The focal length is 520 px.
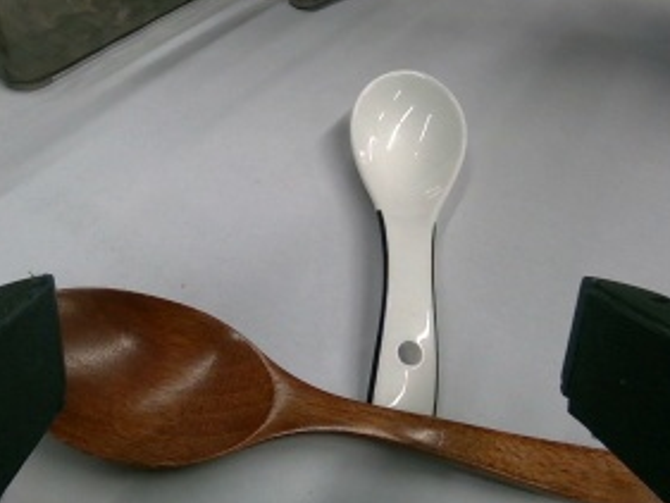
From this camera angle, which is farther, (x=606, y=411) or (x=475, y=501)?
(x=475, y=501)

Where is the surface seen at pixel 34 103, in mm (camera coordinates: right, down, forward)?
(-115, -57, 185)

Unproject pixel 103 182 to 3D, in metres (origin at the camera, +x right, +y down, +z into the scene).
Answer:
(-0.078, -0.024, 0.167)

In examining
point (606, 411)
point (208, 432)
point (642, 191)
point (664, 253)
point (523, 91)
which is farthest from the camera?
point (523, 91)

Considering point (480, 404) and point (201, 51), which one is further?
point (201, 51)

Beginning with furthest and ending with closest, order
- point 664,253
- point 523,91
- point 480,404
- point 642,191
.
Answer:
point 523,91 → point 642,191 → point 664,253 → point 480,404

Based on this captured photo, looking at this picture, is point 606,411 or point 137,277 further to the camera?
point 137,277

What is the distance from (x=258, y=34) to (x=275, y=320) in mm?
159

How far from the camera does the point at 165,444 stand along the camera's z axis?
0.11m

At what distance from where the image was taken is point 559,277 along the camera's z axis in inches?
7.13

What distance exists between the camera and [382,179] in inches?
7.06

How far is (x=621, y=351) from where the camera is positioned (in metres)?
0.08

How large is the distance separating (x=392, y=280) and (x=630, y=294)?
0.07 metres

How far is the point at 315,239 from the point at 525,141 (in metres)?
0.11

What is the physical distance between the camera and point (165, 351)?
124 millimetres

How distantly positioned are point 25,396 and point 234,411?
58mm

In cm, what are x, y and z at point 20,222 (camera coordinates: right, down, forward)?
(-9.8, -0.9, 15.0)

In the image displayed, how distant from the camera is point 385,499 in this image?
123 mm

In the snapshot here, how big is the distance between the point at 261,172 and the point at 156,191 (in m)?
0.04

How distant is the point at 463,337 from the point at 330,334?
0.131ft

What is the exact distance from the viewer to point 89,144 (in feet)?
0.58

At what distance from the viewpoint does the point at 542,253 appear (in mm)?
187

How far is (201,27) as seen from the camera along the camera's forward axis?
0.24 meters
